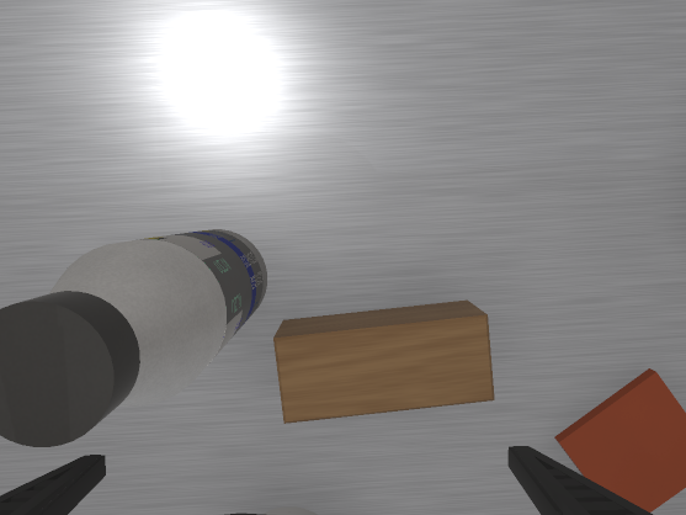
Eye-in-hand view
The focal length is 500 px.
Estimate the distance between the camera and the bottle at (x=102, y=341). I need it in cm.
Roughly 10.1 centimeters
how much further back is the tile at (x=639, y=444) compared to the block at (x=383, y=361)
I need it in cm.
Roughly 3.6 centimeters
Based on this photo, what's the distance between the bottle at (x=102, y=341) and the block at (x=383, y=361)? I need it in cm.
Roughly 13.1 centimeters
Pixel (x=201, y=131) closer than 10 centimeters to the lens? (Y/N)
N
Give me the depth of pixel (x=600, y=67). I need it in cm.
Roughly 23.7 centimeters
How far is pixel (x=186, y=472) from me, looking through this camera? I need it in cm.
Roughly 25.5 centimeters
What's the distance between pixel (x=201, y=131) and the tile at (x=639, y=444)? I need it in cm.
Roughly 26.4 centimeters
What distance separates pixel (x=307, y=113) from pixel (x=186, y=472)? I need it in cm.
Roughly 18.8 centimeters
